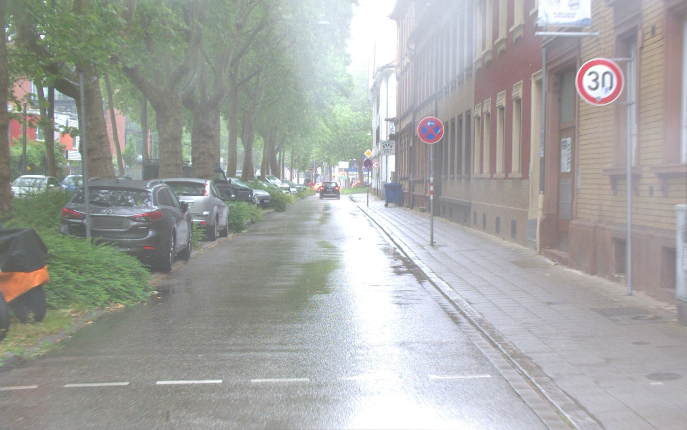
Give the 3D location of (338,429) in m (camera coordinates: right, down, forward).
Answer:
(-0.02, 1.42, 8.04)

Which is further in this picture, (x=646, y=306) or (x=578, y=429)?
(x=646, y=306)

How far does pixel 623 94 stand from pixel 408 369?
247 inches

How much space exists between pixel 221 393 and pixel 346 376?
115 cm

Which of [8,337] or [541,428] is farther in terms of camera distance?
[8,337]

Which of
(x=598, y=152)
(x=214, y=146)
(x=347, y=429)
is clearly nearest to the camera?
(x=347, y=429)

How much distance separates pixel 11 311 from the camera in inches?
454

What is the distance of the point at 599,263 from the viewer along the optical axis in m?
18.6

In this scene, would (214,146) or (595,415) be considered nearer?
(595,415)

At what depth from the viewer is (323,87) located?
248 ft

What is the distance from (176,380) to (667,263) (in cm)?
732

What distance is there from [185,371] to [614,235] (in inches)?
355

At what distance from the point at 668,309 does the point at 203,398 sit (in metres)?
7.29

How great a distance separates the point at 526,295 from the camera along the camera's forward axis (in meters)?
16.5

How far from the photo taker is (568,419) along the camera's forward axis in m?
8.39

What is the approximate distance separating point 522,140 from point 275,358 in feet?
57.5

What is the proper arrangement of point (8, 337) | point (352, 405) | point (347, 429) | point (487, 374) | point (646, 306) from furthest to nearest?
point (646, 306) → point (8, 337) → point (487, 374) → point (352, 405) → point (347, 429)

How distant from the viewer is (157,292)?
17.0 metres

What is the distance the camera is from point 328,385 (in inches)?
384

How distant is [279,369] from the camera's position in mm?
10469

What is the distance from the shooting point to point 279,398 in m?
9.15

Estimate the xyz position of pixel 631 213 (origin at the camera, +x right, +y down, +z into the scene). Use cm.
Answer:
(406, 4, 1720)

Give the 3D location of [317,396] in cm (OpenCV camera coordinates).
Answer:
(-18, 139, 921)
